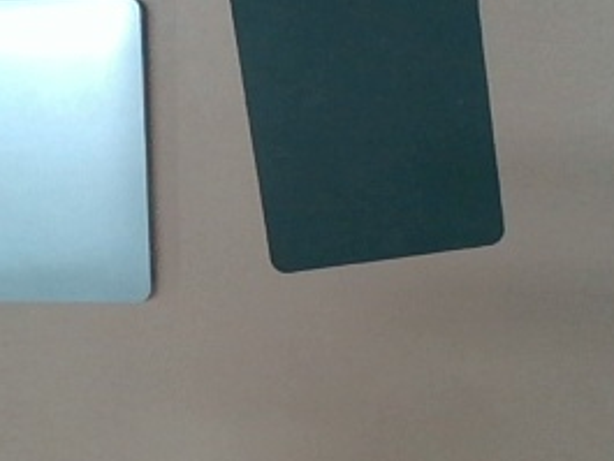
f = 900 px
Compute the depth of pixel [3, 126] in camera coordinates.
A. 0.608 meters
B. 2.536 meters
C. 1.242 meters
A
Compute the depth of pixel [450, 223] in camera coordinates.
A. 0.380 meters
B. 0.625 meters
B
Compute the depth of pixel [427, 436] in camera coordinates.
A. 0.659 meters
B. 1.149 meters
A
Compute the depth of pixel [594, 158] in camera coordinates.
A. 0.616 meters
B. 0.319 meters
A
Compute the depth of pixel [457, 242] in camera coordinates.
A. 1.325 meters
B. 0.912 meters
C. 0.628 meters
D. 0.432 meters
C
